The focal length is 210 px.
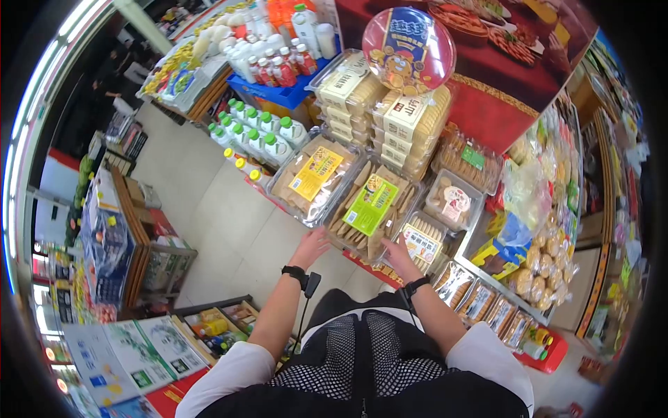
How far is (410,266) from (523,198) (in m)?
0.440

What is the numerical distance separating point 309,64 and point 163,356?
130.8cm

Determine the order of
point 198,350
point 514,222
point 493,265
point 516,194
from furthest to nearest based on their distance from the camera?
1. point 198,350
2. point 493,265
3. point 514,222
4. point 516,194

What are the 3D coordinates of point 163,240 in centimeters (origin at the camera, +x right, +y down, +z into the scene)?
(-151.2, 27.2, 150.1)

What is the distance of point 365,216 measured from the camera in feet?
2.254

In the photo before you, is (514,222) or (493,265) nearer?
(514,222)

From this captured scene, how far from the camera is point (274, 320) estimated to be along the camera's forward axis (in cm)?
43.1

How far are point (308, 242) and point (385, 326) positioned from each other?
1.012 feet

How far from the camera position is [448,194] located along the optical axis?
634 millimetres

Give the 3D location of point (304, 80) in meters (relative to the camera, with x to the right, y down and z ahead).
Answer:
(-0.094, -0.493, 0.700)

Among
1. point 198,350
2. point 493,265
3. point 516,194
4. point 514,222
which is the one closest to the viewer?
point 516,194

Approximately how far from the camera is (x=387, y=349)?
1.037ft

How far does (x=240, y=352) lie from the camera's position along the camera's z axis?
30.2cm

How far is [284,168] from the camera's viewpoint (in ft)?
2.590

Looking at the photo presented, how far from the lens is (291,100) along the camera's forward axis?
68.9cm

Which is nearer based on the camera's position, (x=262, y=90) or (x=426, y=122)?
(x=426, y=122)

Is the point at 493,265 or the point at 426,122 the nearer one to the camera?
the point at 426,122

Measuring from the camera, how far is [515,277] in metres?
0.521

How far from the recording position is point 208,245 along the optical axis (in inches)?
67.68

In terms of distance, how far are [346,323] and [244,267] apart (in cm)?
137.7

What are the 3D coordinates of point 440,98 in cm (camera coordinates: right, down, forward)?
(31.9, -32.2, 49.1)

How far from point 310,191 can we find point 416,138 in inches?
15.34

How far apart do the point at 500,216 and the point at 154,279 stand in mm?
2402
